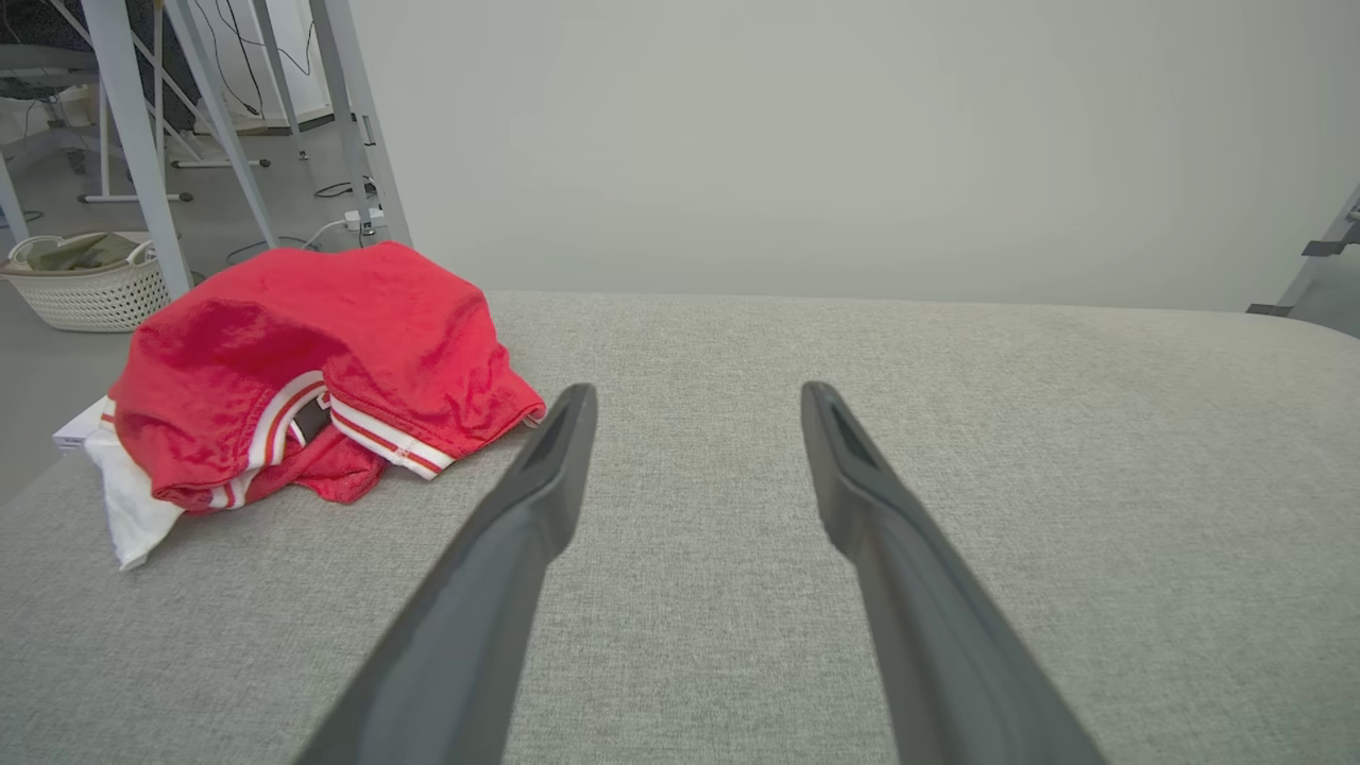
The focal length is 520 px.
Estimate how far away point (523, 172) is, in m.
0.62
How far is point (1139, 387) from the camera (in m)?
0.34
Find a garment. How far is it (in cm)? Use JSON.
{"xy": [308, 372], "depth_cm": 26.5}
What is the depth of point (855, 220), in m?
0.62
